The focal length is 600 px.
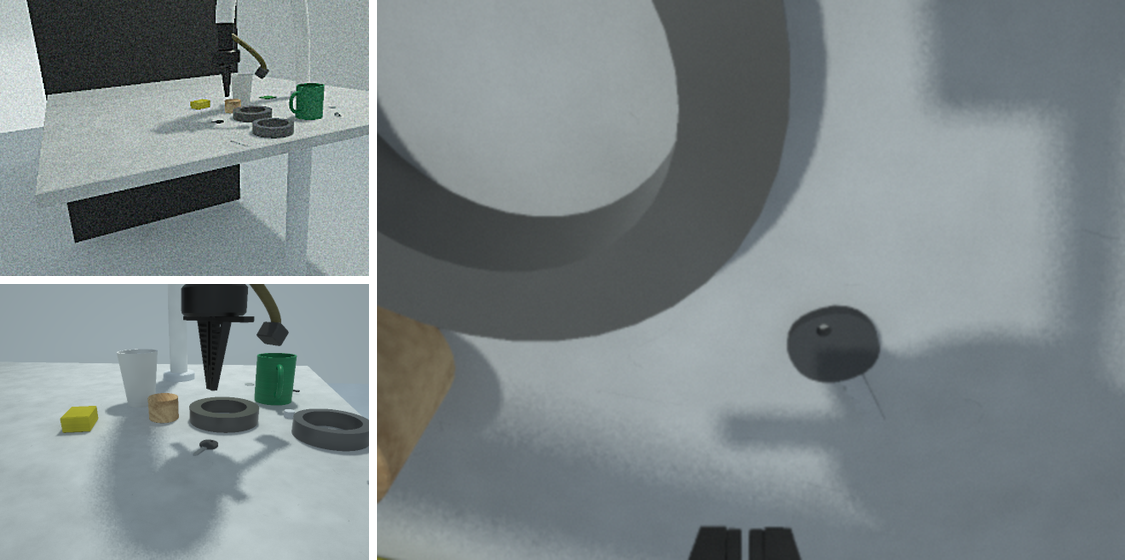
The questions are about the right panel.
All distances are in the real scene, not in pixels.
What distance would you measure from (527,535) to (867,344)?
15.4 cm

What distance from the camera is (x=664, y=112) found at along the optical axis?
13.1 cm

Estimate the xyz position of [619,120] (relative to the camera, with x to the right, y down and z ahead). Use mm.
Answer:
(-29, -35, 132)

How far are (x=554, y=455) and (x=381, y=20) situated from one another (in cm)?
13.5

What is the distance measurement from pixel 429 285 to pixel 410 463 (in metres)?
0.106

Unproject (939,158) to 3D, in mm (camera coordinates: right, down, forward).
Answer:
(42, -27, 135)

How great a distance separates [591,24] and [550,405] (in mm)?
114

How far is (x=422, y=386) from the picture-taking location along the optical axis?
15.8 cm

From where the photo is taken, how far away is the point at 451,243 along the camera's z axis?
0.429 feet

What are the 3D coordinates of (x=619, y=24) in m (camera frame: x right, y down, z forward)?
(-0.026, -0.051, 0.121)

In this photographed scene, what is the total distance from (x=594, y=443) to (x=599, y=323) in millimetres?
76

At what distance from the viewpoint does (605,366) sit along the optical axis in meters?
0.175

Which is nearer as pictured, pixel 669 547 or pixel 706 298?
pixel 706 298

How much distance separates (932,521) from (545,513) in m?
0.139

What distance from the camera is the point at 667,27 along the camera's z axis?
0.322 feet

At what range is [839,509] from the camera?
0.211m

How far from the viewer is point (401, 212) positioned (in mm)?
129

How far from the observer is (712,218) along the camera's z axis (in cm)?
11.8

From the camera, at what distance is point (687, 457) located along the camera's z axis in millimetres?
198

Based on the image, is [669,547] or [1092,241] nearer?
[1092,241]
